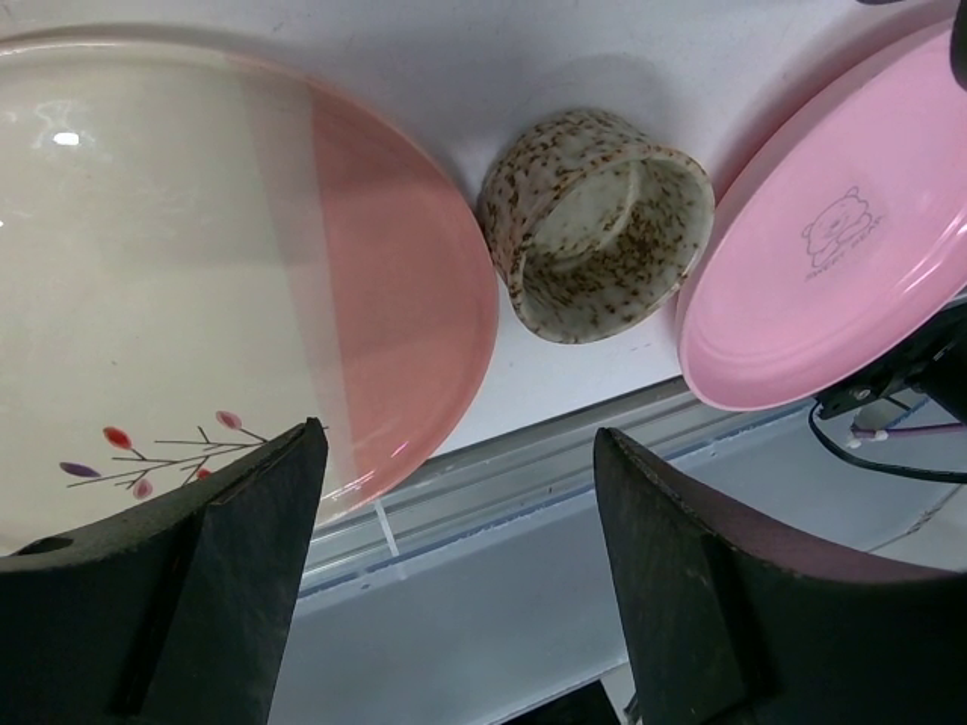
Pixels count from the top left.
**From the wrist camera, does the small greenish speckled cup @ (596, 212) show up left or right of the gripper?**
right

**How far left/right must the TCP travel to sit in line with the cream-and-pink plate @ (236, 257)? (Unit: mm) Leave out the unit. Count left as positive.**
69

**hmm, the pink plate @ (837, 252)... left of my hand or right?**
right

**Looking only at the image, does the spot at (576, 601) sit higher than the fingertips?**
no

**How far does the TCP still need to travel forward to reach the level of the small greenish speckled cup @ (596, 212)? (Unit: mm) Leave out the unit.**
100

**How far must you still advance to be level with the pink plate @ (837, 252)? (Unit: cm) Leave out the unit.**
15.2

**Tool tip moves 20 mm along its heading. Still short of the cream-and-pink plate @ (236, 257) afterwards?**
yes

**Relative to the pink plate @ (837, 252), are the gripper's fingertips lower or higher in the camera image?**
lower

